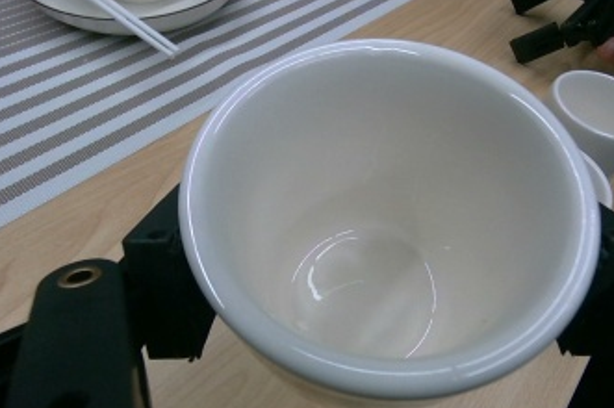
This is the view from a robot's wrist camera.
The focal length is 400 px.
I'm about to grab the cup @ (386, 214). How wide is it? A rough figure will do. 79 mm
